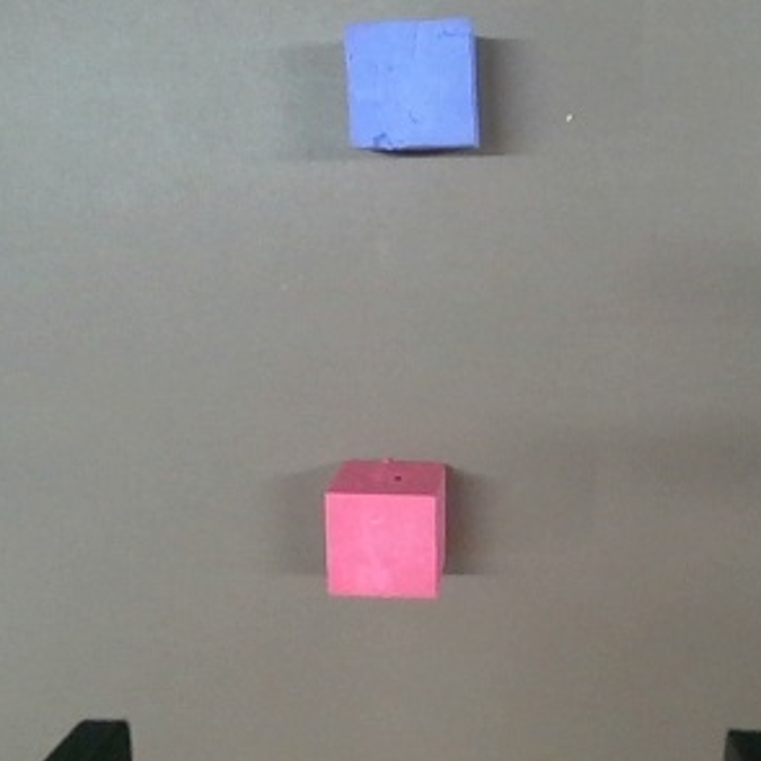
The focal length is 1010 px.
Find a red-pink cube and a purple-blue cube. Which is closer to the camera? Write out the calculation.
Red-pink cube: pixel (384, 506), depth ~ 53.7 cm
Purple-blue cube: pixel (412, 71), depth ~ 48.4 cm
Compare the depths: 48.4 < 53.7
Closer: purple-blue cube
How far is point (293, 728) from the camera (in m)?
0.635
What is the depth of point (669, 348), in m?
0.571
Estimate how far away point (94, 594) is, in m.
0.618
